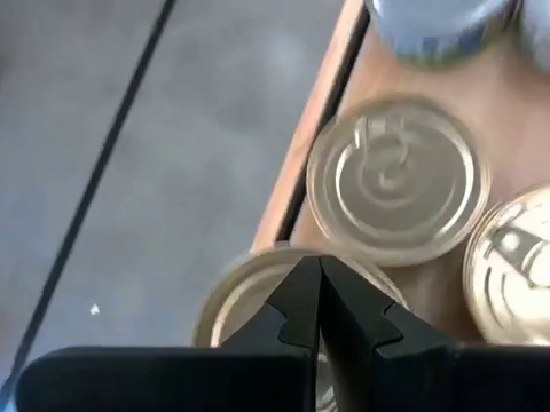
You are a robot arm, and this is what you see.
Operator: Judging by depth only, is the surface at x=17, y=60 nearer to the viewer than the surface at x=160, y=90?
Robot: No
Operator: Along the viewing direction, how far away is the surface at x=78, y=128? Round it. Write numbers in words.
Robot: One hundred seventy-five centimetres
Operator: Who is nearer to the camera, the surface at x=187, y=38 or the surface at x=429, y=247?
Robot: The surface at x=429, y=247
Operator: depth from camera for the surface at x=44, y=66
Round it. Write numbers in words.
Robot: One hundred ninety-seven centimetres
Operator: Need depth of the surface at x=166, y=46 from the camera. Round it. Write numbers in words.
Robot: One hundred sixty-five centimetres
Operator: What's the spatial distance between the surface at x=78, y=128 and the surface at x=429, y=247? Round it. Write numbers in words.
Robot: One hundred ninety centimetres
